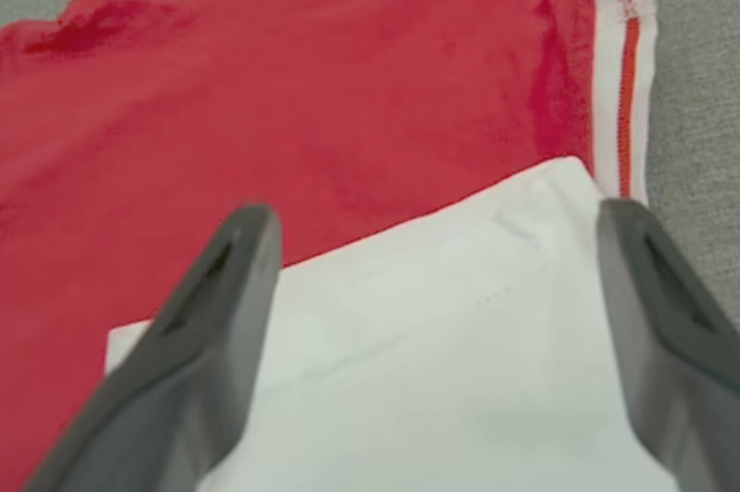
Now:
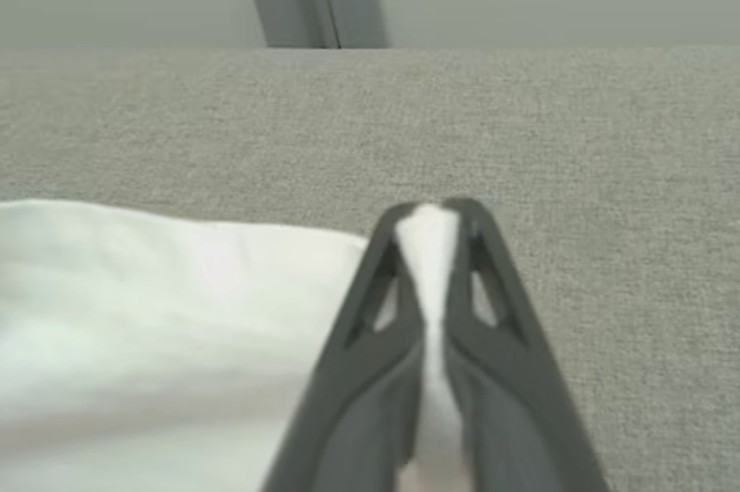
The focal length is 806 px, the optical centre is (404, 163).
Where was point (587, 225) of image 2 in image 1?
out of view
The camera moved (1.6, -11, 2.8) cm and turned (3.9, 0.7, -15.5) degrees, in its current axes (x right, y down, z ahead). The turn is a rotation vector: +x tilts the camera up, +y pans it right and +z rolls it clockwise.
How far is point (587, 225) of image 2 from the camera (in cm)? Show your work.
Match in image 1: out of view, so can't triangulate
Depth ≈ 27.2 cm
